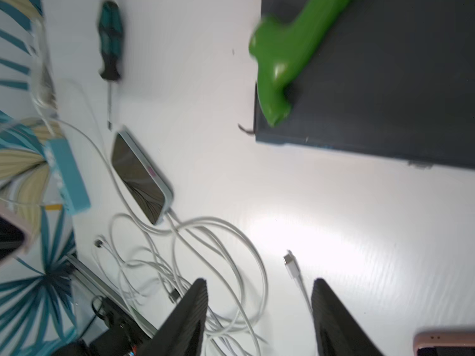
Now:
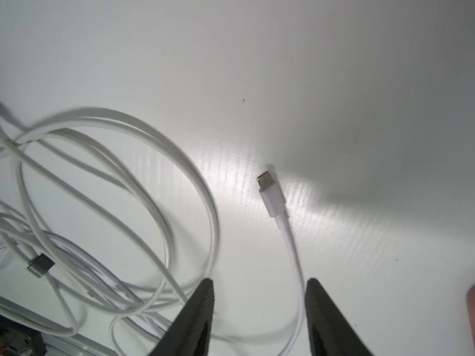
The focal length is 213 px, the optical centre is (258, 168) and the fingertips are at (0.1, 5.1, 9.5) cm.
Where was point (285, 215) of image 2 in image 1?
[300, 278]
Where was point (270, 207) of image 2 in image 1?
[290, 273]
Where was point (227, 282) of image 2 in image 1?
[273, 320]
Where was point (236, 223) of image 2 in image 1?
[276, 282]
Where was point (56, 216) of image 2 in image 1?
[185, 269]
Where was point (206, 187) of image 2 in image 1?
[261, 260]
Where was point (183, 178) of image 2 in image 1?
[250, 254]
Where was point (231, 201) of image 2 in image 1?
[272, 269]
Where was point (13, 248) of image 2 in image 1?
[162, 284]
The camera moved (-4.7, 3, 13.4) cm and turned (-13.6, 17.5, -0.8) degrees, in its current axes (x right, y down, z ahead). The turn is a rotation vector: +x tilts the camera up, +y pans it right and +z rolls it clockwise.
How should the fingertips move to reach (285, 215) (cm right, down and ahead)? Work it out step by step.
Match in image 1: (300, 278)
Lens distortion: small
Without the rotation = (300, 278) rotated by (13.6, -17.5, 0.8) degrees = (232, 219)
Disparity in x = 232 − 285 = -53 px
Pixels from centre = 232 − 258 = -26 px
Depth = (focal length × move right − pixels from centre × move ahead) / disparity = (213 × (-4.7) − (-26) × 13.4) / (-53) = (-1001.1 − (-348.4)) / (-53) = -652.7 / (-53) = 12.3 cm
Right of the camera ≈ 1.6 cm
Down from the camera ≈ 2.5 cm
Offset = (right, down, depth) − fingertips = (1.6, 2.5, 12.3) − (0.1, 5.1, 9.5) = (1.5, -2.6, 2.8) cm
Would closing now pinch that exact spot? no
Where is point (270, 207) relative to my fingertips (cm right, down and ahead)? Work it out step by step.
Match in image 1: (290, 273)
Lens distortion: small
Without the rotation = (290, 273) rotated by (13.6, -17.5, 0.8) degrees = (223, 216)
Disparity in x = 223 − 270 = -47 px
Pixels from centre = 223 − 258 = -35 px
Depth = (focal length × move right − pixels from centre × move ahead) / disparity = (213 × (-4.7) − (-35) × 13.4) / (-47) = (-1001.1 − (-469)) / (-47) = -532.1 / (-47) = 11.3 cm
Right of the camera ≈ 0.7 cm
Down from the camera ≈ 1.9 cm
Offset = (right, down, depth) − fingertips = (0.7, 1.9, 11.3) − (0.1, 5.1, 9.5) = (0.6, -3.2, 1.8) cm
Would closing now pinch that exact spot? no
